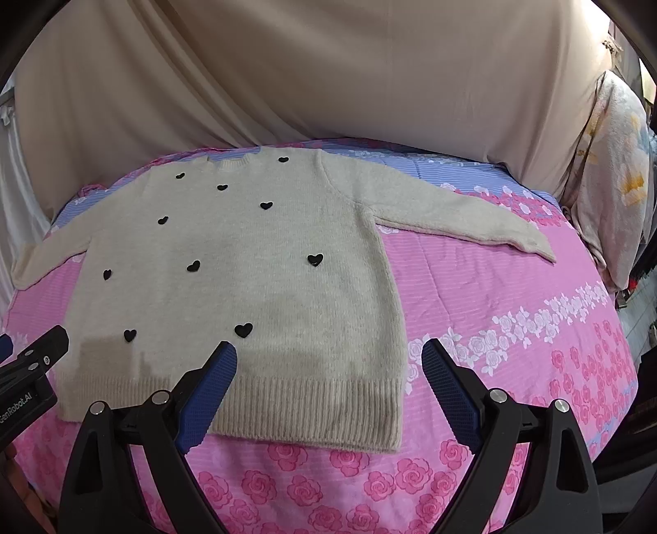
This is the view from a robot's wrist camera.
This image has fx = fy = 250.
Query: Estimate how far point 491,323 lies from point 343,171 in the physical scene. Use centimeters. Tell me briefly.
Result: roughly 28.4 centimetres
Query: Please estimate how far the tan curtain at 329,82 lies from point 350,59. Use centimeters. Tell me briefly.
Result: 7.1 centimetres or so.
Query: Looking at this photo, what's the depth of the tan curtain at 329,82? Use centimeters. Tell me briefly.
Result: That's 41.5 centimetres.
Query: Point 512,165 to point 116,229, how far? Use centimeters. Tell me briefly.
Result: It's about 82.3 centimetres.
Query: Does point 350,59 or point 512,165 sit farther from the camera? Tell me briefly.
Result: Point 512,165.
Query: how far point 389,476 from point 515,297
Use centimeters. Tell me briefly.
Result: My estimate is 24.7 centimetres.
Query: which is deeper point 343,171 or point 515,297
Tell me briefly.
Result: Farther: point 343,171
